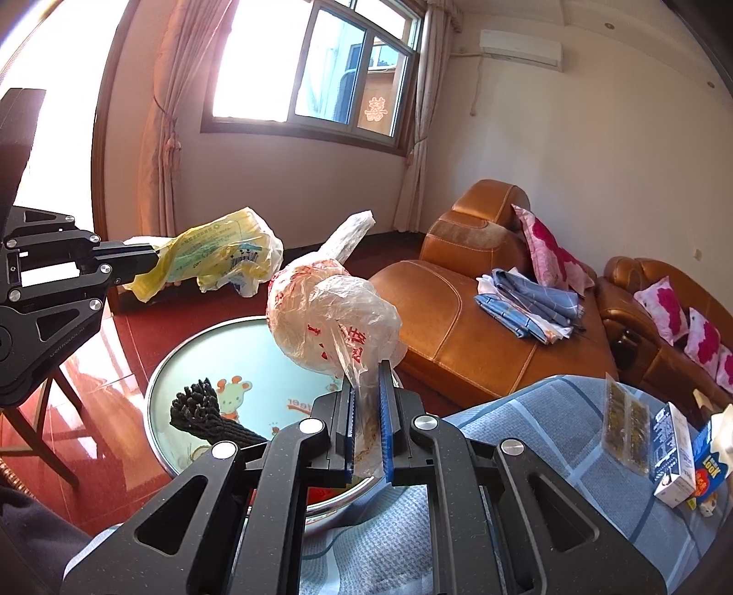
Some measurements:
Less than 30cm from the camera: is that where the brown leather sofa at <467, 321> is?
no
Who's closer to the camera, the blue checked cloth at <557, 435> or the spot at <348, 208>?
the blue checked cloth at <557, 435>
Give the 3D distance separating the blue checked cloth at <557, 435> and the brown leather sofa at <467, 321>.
roughly 63.0cm
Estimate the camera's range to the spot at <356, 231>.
roughly 17.6cm
